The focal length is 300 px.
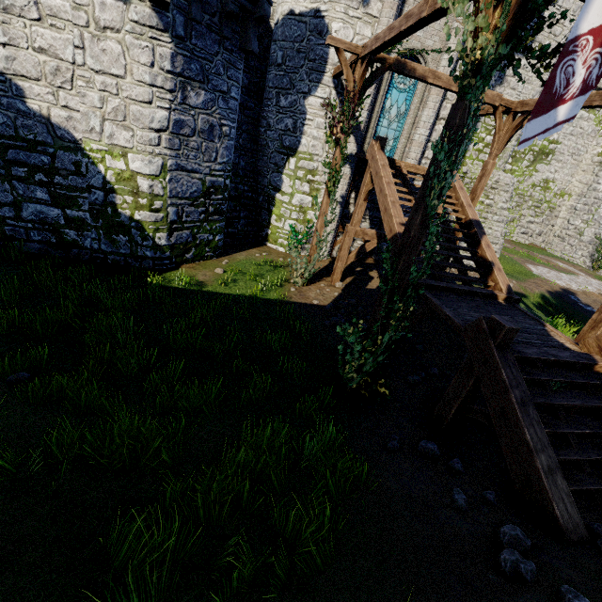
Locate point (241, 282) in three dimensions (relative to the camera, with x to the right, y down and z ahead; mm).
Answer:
(-2223, -683, 11203)

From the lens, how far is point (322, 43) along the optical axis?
459 inches

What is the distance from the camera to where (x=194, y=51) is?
8.48 m

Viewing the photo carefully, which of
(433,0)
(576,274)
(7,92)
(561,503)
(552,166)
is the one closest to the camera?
(561,503)

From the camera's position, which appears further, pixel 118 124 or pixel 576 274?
pixel 576 274

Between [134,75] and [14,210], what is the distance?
540 centimetres

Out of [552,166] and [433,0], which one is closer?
[433,0]

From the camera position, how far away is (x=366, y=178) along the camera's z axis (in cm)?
1102

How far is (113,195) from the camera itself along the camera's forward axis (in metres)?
9.27

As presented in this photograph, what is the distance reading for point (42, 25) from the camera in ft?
23.9

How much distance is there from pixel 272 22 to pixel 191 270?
39.3 ft

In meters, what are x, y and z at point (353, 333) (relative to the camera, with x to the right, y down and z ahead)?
(0.98, 0.61, 5.67)

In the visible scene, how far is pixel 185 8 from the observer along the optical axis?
7.88m

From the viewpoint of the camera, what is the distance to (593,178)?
2761 centimetres

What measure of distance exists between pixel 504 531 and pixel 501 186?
20170 millimetres

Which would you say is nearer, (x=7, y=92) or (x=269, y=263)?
(x=7, y=92)

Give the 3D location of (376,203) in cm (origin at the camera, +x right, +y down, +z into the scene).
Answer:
(373, -479, 1481)

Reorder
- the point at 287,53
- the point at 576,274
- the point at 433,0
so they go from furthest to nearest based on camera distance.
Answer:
the point at 576,274
the point at 287,53
the point at 433,0

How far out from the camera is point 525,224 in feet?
95.8

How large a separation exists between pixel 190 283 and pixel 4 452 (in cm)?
692

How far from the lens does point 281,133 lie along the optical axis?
1362 cm

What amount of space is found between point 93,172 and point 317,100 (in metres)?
8.90

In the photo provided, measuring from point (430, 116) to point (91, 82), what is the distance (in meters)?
12.2
